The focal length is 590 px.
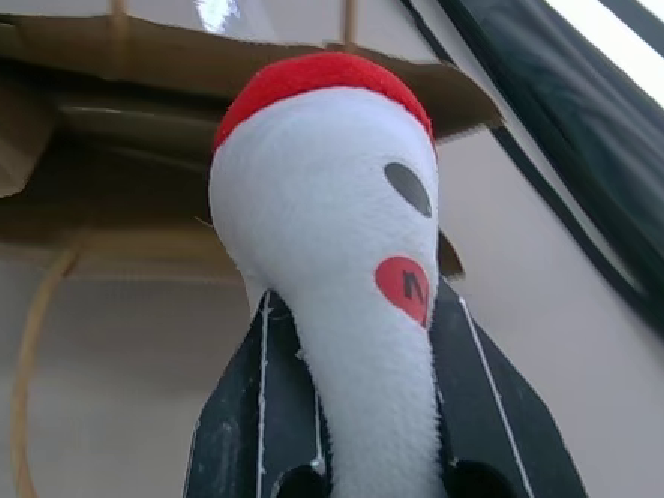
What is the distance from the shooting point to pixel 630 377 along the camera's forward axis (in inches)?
14.38

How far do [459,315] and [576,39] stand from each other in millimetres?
584

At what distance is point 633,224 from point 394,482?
44.0 centimetres

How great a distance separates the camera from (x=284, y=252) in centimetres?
7.4

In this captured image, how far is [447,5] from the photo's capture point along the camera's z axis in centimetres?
58.7

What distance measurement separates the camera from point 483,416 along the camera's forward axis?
0.206 feet

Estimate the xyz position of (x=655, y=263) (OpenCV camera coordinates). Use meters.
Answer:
(0.226, 0.010, 0.428)

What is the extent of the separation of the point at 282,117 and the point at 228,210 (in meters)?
0.01

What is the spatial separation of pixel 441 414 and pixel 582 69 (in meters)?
0.55

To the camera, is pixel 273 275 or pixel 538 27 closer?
pixel 273 275

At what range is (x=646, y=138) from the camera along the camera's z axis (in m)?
0.49

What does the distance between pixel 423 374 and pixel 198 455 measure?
25 millimetres

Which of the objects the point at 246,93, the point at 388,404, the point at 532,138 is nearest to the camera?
the point at 388,404

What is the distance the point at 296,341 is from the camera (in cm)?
7.0

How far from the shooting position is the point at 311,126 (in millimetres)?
78

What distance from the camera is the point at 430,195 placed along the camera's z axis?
0.270 ft

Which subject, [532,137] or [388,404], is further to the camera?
[532,137]

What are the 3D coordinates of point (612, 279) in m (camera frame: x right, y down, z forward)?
(0.192, 0.021, 0.421)

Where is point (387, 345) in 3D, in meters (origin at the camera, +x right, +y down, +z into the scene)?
(0.006, 0.010, 0.065)

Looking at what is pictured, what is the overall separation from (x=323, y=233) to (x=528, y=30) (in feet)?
1.82

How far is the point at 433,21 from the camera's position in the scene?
571 millimetres

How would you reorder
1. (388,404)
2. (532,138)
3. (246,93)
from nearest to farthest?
(388,404), (246,93), (532,138)
